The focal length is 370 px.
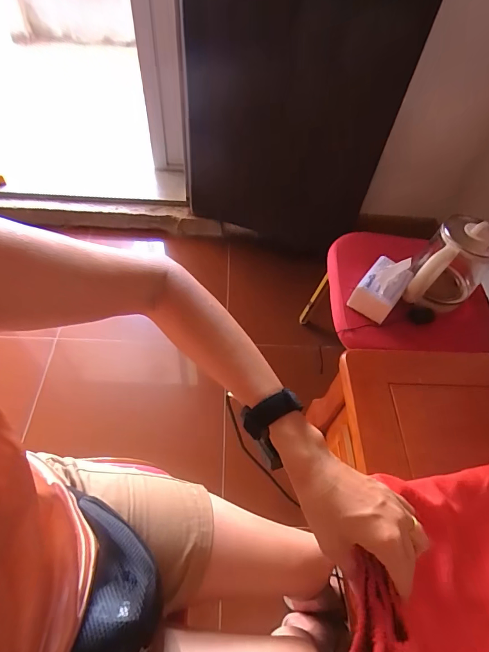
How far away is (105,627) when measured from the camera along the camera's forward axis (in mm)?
369

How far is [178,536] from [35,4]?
2300 millimetres

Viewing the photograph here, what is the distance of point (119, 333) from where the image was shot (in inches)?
47.08

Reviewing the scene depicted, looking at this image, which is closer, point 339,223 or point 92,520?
point 92,520

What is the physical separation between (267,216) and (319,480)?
1.60 m

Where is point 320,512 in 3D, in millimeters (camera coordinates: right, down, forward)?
(65, 161, 318)

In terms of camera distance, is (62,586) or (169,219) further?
(169,219)

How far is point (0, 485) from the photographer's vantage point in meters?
0.24

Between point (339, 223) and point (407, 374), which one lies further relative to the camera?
point (339, 223)

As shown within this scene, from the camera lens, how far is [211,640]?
46.4cm

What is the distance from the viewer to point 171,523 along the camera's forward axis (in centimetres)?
49.8

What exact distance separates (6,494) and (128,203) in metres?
1.42

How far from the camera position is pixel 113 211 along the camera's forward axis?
4.853ft

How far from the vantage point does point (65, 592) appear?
0.35 metres

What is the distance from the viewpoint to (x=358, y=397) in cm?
61.0

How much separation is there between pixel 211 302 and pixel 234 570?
38.7 cm

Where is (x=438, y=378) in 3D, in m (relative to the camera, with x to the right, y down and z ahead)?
(0.327, 0.090, 0.636)

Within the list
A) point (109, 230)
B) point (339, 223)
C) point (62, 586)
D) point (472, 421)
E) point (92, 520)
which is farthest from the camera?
point (339, 223)

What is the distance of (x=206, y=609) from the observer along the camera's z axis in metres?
0.50

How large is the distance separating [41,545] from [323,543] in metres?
0.24

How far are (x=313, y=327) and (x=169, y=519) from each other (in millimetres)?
945

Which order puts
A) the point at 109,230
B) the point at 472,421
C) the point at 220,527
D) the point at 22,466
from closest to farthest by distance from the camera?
the point at 22,466 → the point at 220,527 → the point at 472,421 → the point at 109,230

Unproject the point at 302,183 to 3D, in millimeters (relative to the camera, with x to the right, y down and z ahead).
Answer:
(236, -584, 1570)
